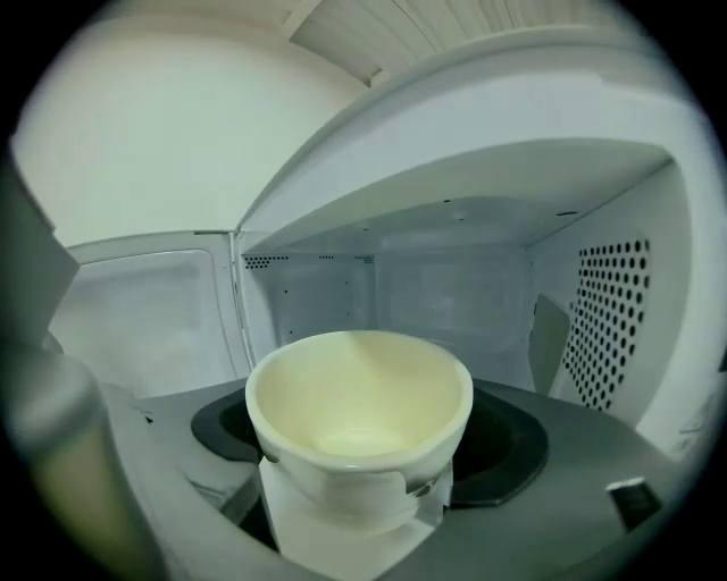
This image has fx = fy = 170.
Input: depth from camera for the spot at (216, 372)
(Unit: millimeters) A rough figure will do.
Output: 181 millimetres.
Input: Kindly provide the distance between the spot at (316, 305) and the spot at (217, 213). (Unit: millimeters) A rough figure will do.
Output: 675 millimetres.
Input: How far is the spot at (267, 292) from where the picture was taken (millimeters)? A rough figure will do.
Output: 221 millimetres.
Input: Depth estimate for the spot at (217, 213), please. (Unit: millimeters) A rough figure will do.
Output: 551 millimetres.
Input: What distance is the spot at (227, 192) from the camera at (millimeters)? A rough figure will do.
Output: 567 millimetres.
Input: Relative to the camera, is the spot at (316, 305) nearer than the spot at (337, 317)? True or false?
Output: True.
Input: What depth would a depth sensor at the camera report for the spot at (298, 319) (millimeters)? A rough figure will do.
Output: 267 millimetres.
